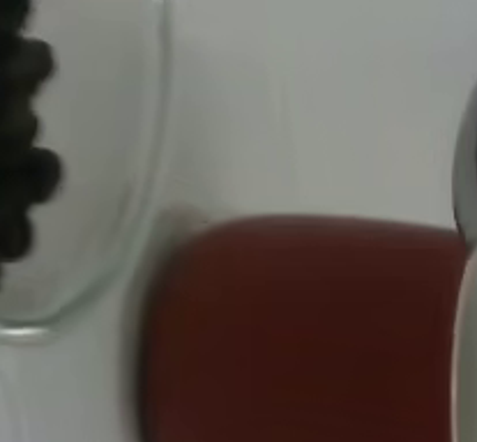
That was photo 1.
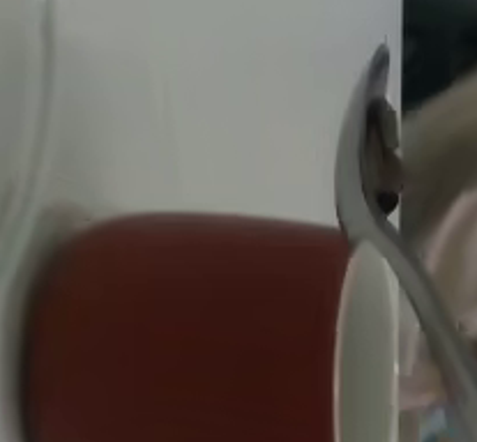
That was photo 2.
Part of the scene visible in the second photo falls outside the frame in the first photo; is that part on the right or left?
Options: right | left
right
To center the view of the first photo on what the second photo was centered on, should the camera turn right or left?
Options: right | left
right
